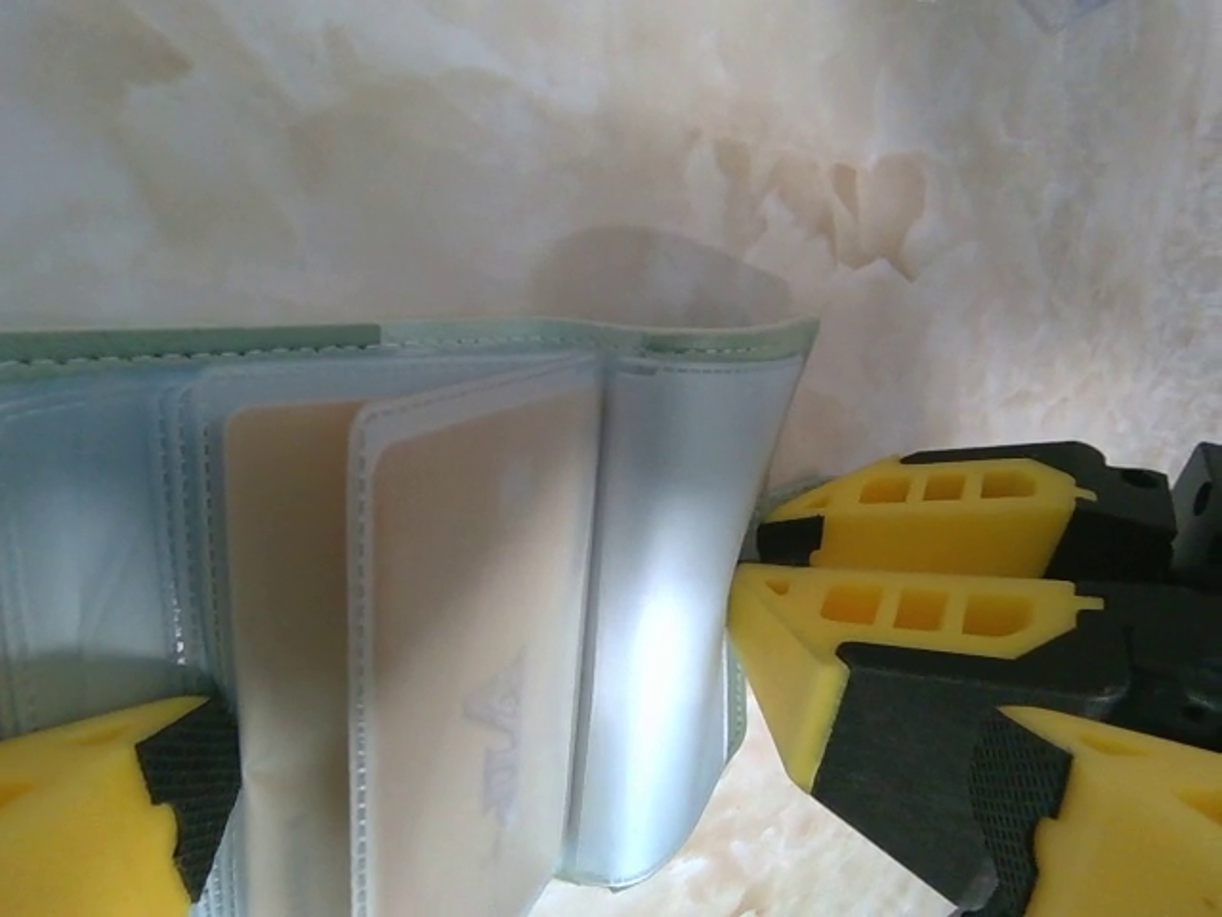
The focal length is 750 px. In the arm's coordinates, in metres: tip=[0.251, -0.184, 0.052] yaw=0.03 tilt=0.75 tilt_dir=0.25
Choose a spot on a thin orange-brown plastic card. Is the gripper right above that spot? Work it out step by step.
Thin orange-brown plastic card: at (470, 648)
Spot straight below the gripper: (472, 643)
Error right in the picture: about 0.000 m
Error up in the picture: about -0.001 m
Picture right, in the arm's axes = (cos(yaw), sin(yaw)) = (cos(0.03), sin(0.03)) = (1.000, 0.030)
Picture up, in the arm's axes = (-sin(yaw), cos(yaw)) = (-0.030, 1.000)
Move = error right * picture right + error up * picture up = 0.000 * (1.000, 0.030) + (-0.001) * (-0.030, 1.000) = (0.000, -0.001) m
New position = tip + move = (0.251, -0.184) + (0.000, -0.001) = (0.251, -0.185) m
Length of the move = sqrt(0.000^2 + (-0.001)^2) = 0.001 m
Lined up (within 0.02 m)? 0.001 < 0.02, so yes
